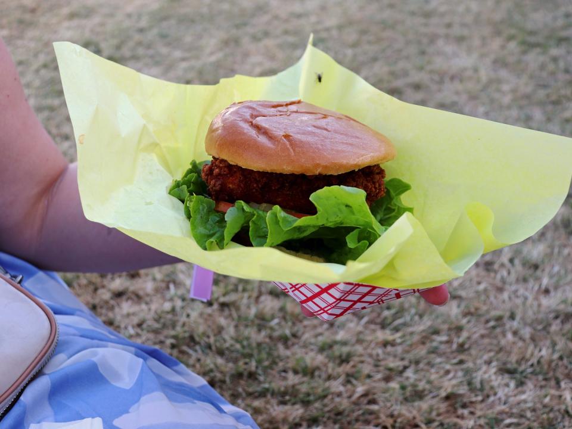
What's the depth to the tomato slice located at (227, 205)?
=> 53.1cm
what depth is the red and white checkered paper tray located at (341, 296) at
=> 49.9cm
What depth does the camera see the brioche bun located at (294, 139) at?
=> 51.1cm
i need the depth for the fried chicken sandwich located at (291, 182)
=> 53.1cm
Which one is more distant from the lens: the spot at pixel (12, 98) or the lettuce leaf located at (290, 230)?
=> The spot at pixel (12, 98)
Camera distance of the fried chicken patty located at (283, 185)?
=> 53.1cm
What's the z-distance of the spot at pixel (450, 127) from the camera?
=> 56.6cm
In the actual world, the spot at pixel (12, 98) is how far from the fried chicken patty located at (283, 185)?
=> 20.1cm
